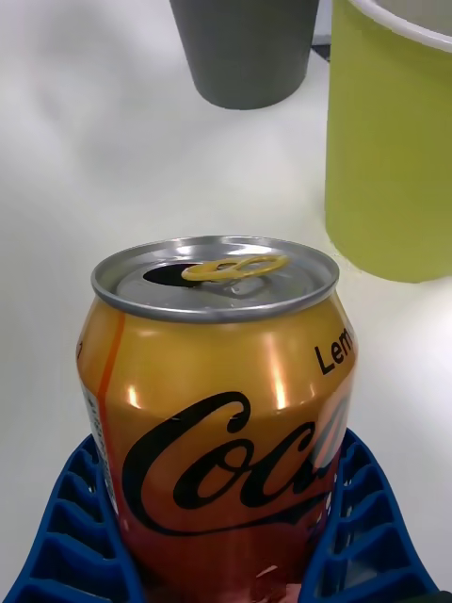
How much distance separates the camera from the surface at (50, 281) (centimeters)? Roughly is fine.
42
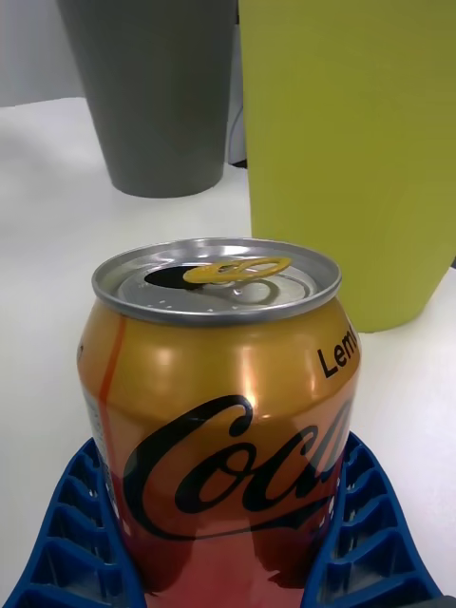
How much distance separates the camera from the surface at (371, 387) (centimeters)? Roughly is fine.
27
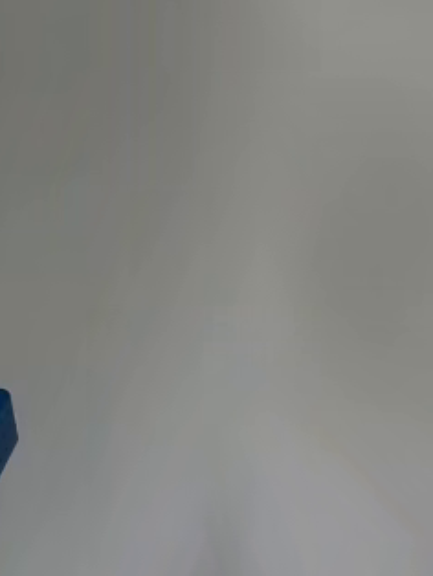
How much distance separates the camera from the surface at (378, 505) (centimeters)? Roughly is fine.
33
